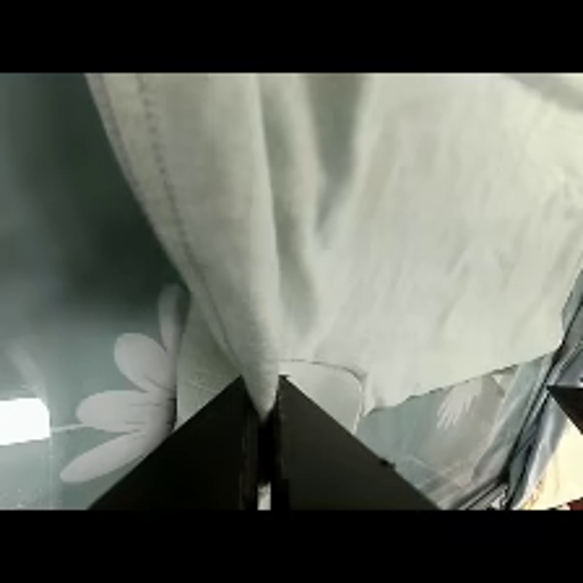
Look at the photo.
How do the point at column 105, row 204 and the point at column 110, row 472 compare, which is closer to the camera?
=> point at column 105, row 204
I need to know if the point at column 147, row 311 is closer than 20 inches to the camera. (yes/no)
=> Yes.
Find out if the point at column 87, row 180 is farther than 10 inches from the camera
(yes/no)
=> No.
